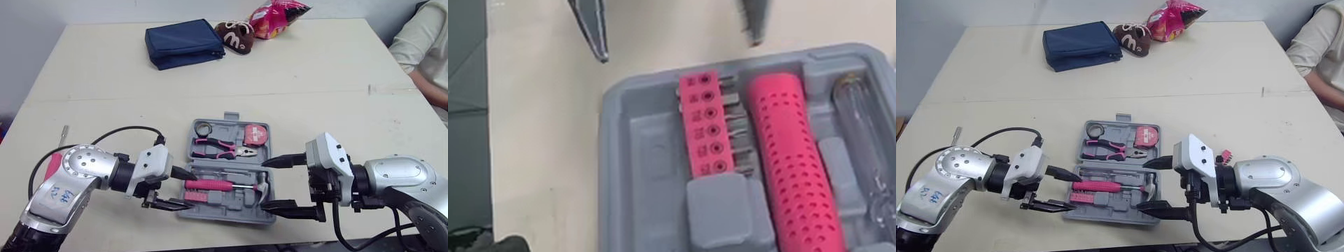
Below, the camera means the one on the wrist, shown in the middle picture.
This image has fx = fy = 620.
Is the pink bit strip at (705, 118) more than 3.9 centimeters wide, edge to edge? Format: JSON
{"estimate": false}
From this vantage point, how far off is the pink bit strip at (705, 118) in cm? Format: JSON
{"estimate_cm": 24.2}
